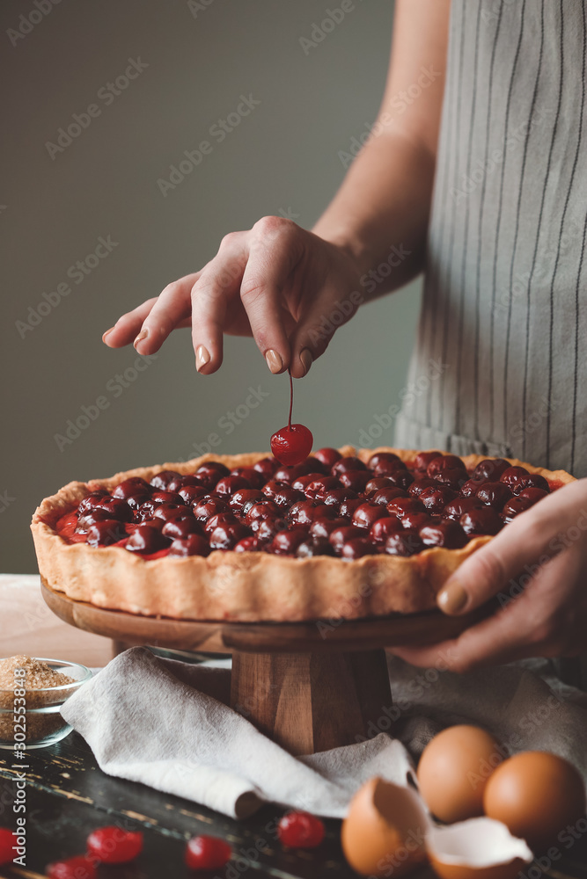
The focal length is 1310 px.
Which is the longer object end to end, the cherry pie seen at column 278, row 534 or the maraschino cherry seen at column 291, row 439? Answer: cherry pie
Estimate depth: the wooden cake stand seen at column 288, row 666. Give it in m. Round it. Number only. Answer: 0.66
How long is the cherry seen at column 114, row 845 (m)? Round it. Number only. Answer: 0.02
Work out how far the pie crust seen at column 246, row 573 is from the camera's viewpoint. Give it in m. Round it. Number only. Answer: 0.61
